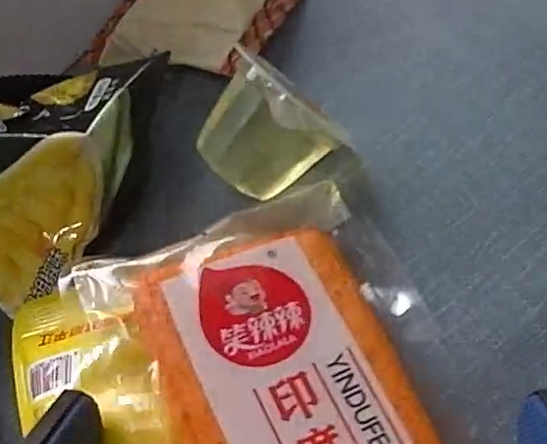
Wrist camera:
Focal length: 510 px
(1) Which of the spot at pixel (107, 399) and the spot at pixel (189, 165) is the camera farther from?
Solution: The spot at pixel (189, 165), it's more distant.
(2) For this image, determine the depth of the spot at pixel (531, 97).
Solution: The depth is 146 millimetres.
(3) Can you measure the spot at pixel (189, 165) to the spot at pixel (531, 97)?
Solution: Around 117 millimetres, point to point.
